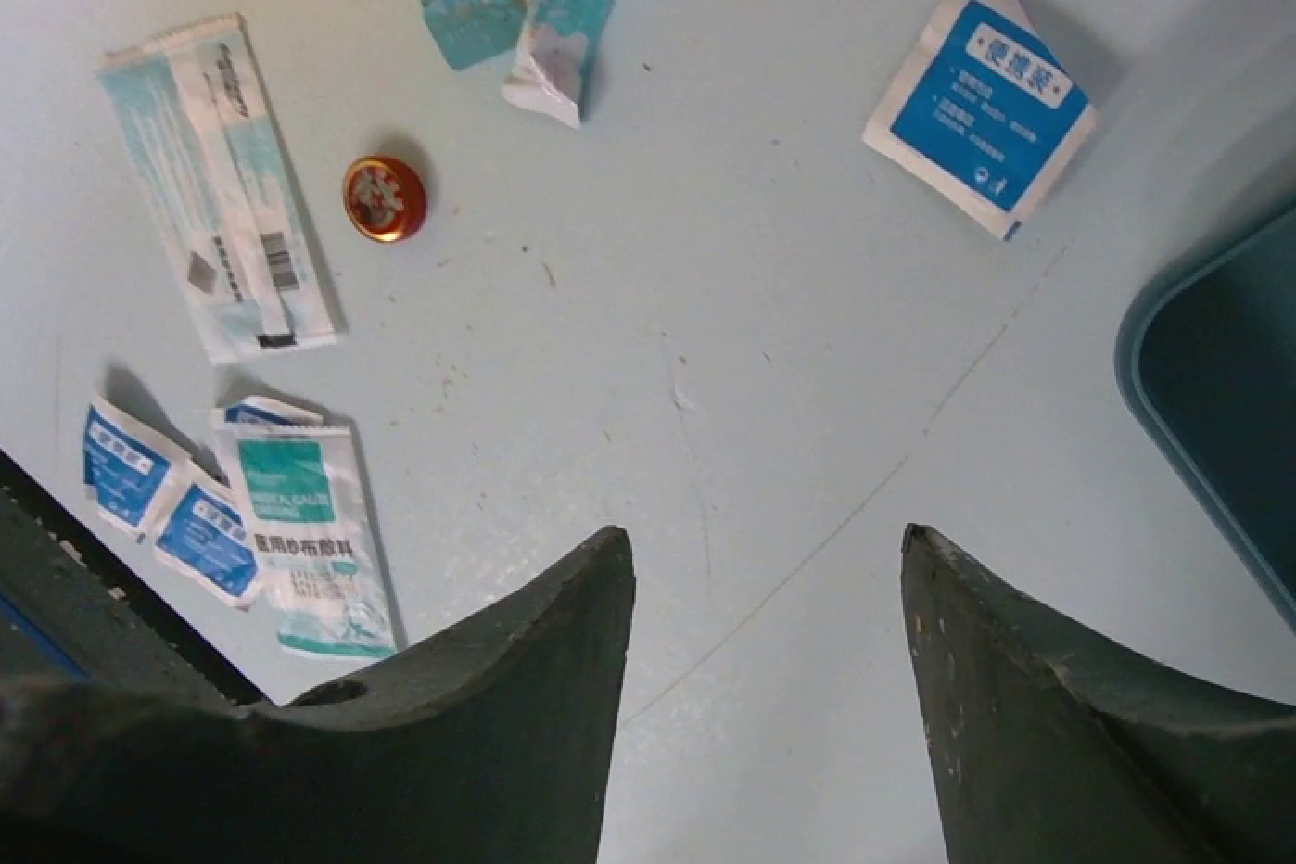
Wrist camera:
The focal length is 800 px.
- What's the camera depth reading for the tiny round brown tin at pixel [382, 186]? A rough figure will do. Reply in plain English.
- Maybe 24 cm.
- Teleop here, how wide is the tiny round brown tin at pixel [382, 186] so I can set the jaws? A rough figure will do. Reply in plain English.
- I'd say 3 cm.
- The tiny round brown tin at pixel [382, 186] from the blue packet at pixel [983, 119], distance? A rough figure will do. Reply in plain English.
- 18 cm or so.
